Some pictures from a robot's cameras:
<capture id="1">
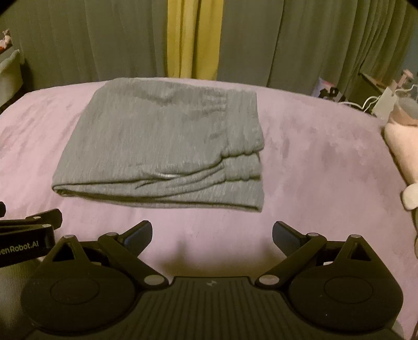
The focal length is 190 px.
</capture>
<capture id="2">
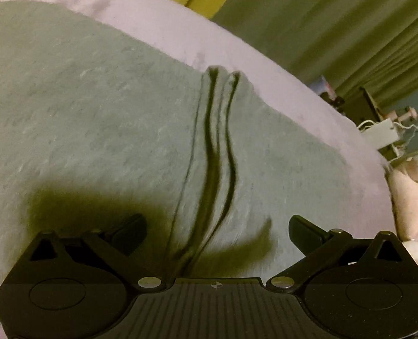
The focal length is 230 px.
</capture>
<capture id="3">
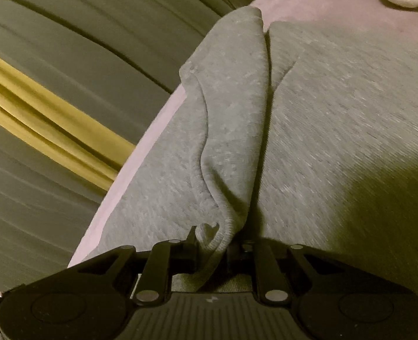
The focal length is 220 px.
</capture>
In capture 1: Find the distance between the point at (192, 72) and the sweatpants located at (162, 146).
1.040 metres.
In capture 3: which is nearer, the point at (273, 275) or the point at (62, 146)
The point at (273, 275).
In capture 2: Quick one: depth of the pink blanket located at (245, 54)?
0.365 metres.
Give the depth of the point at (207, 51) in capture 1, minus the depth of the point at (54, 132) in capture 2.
0.899 metres.
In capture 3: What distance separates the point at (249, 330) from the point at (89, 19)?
1.099 metres.
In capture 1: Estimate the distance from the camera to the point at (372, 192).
0.314 metres.
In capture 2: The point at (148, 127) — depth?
0.158 metres.
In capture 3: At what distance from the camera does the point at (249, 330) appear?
0.042 metres.
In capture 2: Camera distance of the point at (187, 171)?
0.164 metres.
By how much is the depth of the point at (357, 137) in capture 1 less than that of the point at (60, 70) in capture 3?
0.326 metres.
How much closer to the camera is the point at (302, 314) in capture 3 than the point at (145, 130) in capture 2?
0.112 metres.
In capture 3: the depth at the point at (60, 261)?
1.114 metres.
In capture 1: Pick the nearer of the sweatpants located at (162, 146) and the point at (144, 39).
The sweatpants located at (162, 146).
